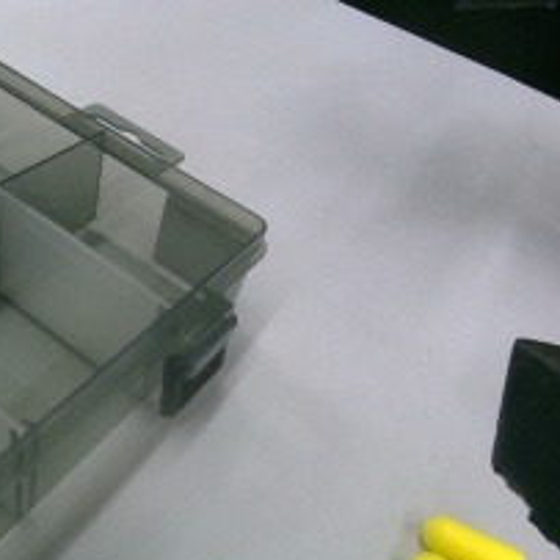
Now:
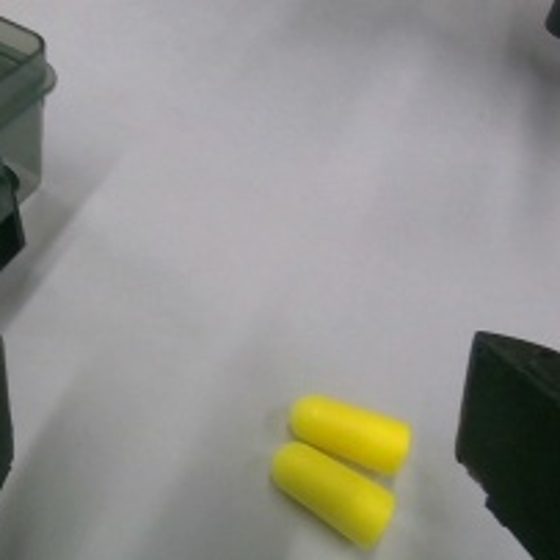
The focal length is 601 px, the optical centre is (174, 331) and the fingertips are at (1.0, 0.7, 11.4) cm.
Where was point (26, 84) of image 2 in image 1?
[250, 253]
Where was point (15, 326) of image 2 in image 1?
[210, 428]
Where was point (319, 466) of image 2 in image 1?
out of view
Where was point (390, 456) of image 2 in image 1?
out of view
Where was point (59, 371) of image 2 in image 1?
[243, 467]
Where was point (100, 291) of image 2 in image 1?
[273, 407]
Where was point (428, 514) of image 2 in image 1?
out of view
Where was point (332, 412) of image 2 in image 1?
[459, 533]
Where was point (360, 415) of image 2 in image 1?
[482, 538]
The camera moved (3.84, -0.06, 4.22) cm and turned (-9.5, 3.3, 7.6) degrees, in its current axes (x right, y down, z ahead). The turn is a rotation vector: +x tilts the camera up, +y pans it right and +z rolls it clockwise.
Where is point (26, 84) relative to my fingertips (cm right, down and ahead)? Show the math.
In image 1: (250, 253)
Lens distortion: small
With the camera's turn undone = (250, 253) rotated by (9.5, -3.3, -7.6) degrees = (199, 142)
Parallax in x = 199 - 26 = 173 px
Pixels from centre = 199 - 174 = 25 px
Depth = (focal length · move right - pixels from centre · move ahead) / parallax = (601 · 3.84 - 25 · 4.22) / 173 = (2307.84 - 105.5) / 173 = 2202.34 / 173 = 12.7 cm
Right of the camera = (x - centre x) · depth / focal length = (26 - 174) · 12.7 / 601 = -3.1 cm
Down from the camera = (y - centre y) · depth / focal length = (84 - 331) · 12.7 / 601 = -5.2 cm
Offset = (right, down, depth) - fingertips = (-3.1, -5.2, 12.7) - (1.0, 0.7, 11.4) = (-4.1, -5.9, 1.3) cm
Between the fingers? no
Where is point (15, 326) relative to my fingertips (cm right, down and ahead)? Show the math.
In image 1: (210, 428)
Lens distortion: small
With the camera's turn undone = (210, 428) rotated by (9.5, -3.3, -7.6) degrees = (181, 324)
Parallax in x = 181 - 15 = 166 px
Pixels from centre = 181 - 174 = 7 px
Depth = (focal length · move right - pixels from centre · move ahead) / parallax = (601 · 3.84 - 7 · 4.22) / 166 = (2307.84 - 29.54) / 166 = 2278.3 / 166 = 13.7 cm
Right of the camera = (x - centre x) · depth / focal length = (15 - 174) · 13.7 / 601 = -3.6 cm
Down from the camera = (y - centre y) · depth / focal length = (326 - 331) · 13.7 / 601 = -0.1 cm
Offset = (right, down, depth) - fingertips = (-3.6, -0.1, 13.7) - (1.0, 0.7, 11.4) = (-4.6, -0.8, 2.3) cm
Between the fingers? no
